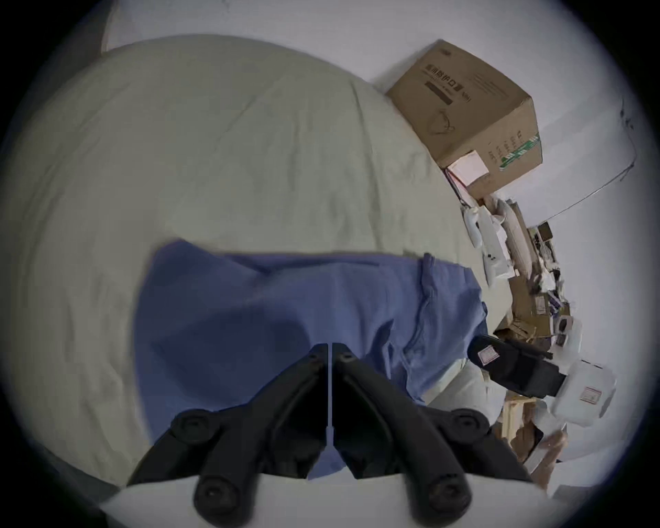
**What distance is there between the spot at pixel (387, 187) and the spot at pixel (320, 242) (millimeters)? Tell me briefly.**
The spot at pixel (387, 187) and the spot at pixel (320, 242) are 178 mm apart.

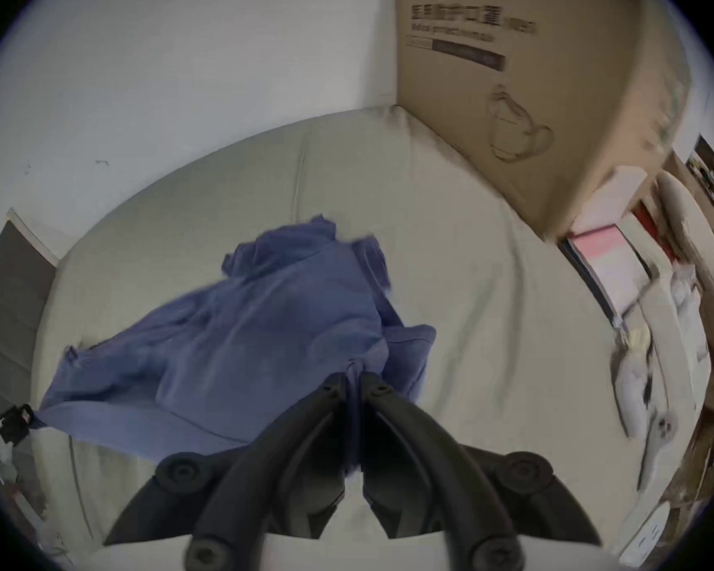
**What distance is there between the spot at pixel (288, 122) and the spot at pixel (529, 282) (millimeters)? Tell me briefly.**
The spot at pixel (288, 122) and the spot at pixel (529, 282) are 677 mm apart.

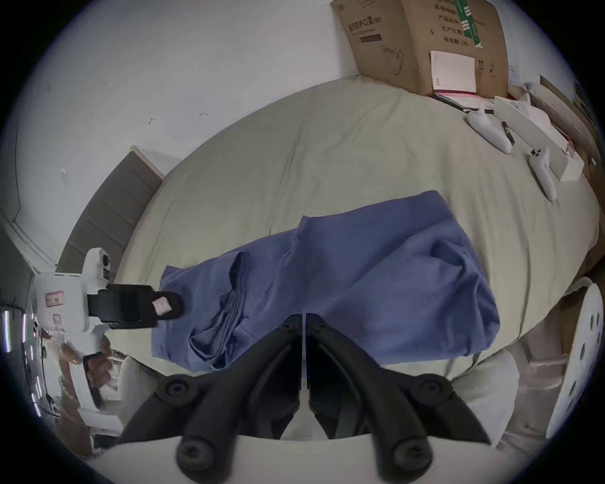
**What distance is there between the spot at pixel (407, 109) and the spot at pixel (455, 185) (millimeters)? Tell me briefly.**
The spot at pixel (407, 109) and the spot at pixel (455, 185) are 282 mm apart.

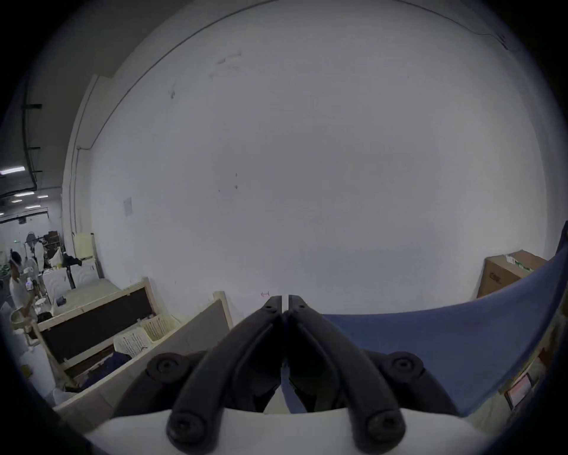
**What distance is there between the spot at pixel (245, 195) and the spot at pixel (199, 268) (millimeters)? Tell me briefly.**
The spot at pixel (245, 195) and the spot at pixel (199, 268) are 537 mm apart.

